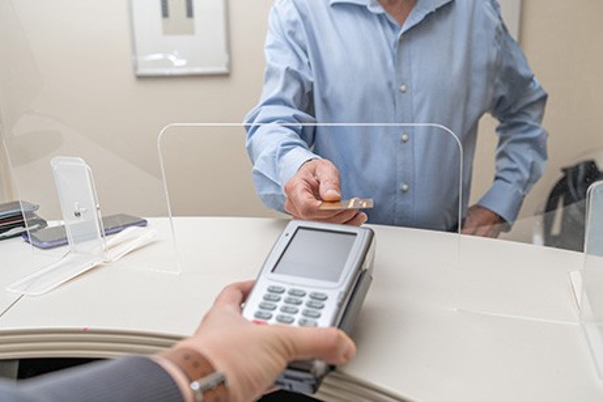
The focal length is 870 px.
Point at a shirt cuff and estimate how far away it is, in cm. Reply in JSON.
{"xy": [502, 201], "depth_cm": 185.7}
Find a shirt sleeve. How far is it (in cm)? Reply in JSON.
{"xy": [517, 132], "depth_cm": 183.9}
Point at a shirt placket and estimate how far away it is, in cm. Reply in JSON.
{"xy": [403, 132], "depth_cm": 175.8}
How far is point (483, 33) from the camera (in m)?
1.884
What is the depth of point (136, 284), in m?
1.660
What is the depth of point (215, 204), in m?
1.895
